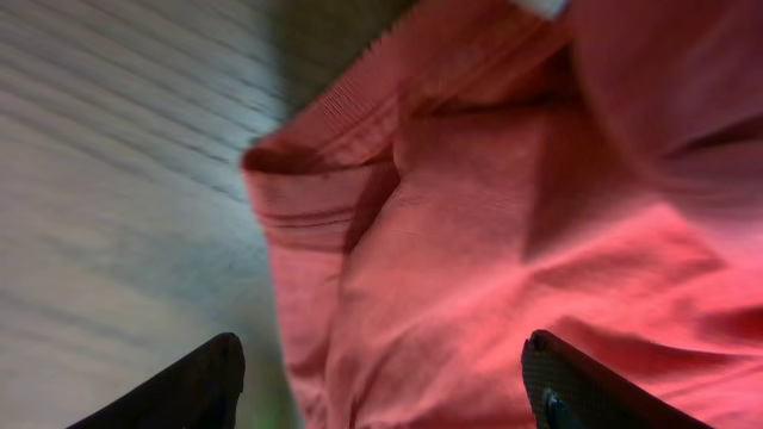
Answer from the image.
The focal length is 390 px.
### How far ahead of the fingertips, in the direction they point, is the red fabric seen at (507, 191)?
2.4 cm

### hmm, the red fabric... left of my hand or right?
right

### If I want the jaws centered on the red fabric vertically in the wrist view, how far up or down do I go?
up: 3.3 cm

